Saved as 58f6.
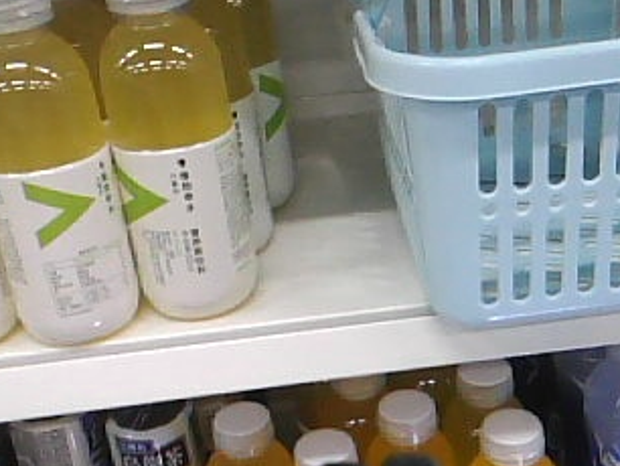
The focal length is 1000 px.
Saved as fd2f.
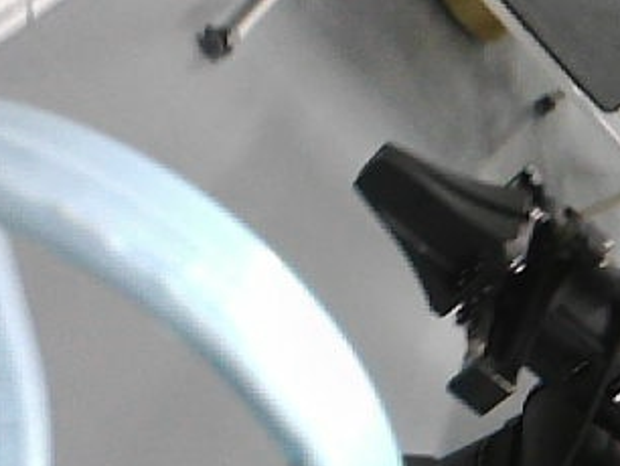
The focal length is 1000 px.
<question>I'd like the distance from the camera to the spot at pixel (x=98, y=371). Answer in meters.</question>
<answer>1.415 m or so.</answer>
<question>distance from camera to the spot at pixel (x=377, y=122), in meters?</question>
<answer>About 2.259 m from the camera.</answer>
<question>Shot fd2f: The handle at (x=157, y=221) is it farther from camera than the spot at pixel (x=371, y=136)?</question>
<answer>no</answer>
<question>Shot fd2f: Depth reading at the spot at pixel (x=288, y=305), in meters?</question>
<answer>About 0.088 m from the camera.</answer>
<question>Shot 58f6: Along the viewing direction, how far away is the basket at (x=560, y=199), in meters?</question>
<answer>0.476 m or so.</answer>
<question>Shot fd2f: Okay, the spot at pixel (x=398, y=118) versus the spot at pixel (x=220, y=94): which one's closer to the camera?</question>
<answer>Pretty sure it's the spot at pixel (x=220, y=94).</answer>
